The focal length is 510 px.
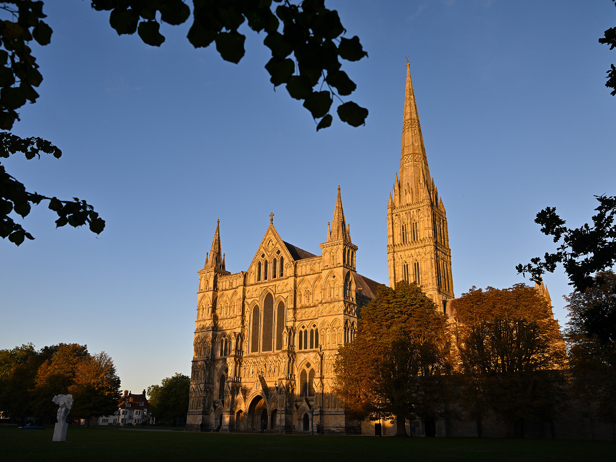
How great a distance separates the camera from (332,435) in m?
45.7

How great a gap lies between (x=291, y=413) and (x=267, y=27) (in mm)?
50833

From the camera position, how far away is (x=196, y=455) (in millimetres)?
20131

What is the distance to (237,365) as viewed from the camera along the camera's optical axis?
57036mm

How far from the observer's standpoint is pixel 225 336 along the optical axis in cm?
6015

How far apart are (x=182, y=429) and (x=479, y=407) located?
4606cm

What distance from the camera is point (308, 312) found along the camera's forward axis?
5393 centimetres

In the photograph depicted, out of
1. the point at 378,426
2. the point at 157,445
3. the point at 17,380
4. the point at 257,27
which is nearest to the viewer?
the point at 257,27

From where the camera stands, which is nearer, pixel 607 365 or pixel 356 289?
pixel 607 365

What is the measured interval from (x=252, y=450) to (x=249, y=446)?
3352 millimetres

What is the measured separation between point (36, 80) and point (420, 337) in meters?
39.3

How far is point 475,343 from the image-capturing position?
132ft

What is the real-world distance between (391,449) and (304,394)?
94.1 feet

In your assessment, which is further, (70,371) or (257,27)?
(70,371)

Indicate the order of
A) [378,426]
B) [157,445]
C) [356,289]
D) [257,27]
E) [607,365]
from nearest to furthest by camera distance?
[257,27], [157,445], [607,365], [378,426], [356,289]

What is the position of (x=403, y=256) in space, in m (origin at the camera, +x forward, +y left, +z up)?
(74.97, -14.04, -3.74)

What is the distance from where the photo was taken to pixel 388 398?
123 ft

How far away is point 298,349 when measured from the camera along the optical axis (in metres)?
53.1

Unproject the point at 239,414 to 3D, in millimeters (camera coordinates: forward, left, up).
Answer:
(54964, 7405, -19848)

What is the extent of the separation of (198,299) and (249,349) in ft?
36.1

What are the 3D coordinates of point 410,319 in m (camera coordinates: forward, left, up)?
(41.16, -8.31, -7.16)

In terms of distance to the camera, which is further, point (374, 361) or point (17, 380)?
point (17, 380)

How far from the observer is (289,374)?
51.8m
